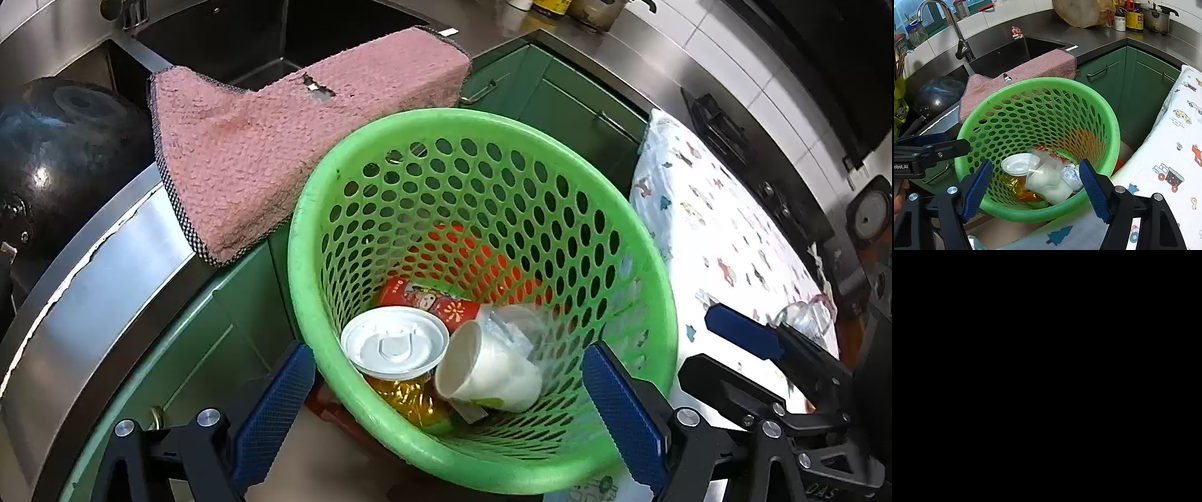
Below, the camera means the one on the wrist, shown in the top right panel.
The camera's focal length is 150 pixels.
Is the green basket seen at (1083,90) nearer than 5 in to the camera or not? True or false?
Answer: False.
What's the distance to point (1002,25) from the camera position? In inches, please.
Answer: Approximately 25.3 in.
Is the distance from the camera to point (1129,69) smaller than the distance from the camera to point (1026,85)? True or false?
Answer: False.
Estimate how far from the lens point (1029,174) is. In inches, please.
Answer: Approximately 11.2 in.
